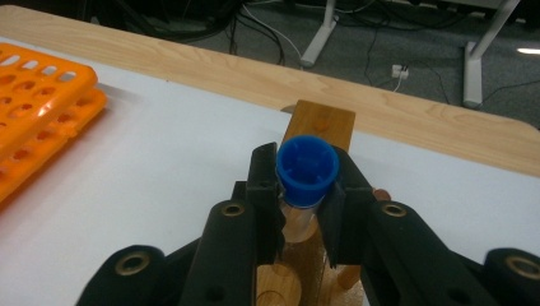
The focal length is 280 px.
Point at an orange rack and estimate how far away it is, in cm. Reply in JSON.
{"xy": [51, 100], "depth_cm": 22.2}
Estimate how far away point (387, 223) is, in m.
0.064
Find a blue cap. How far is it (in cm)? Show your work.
Location: (308, 161)
Opposite edges: (307, 135), (307, 207)
Apparent size = 207 - 135 = 72 px
Actual size ≈ 2.2 cm
Distance from the camera = focal length · actual size / apparent size = 280 · 2.2 / 72 = 8.6 cm
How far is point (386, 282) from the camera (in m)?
0.066
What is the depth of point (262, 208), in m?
0.076
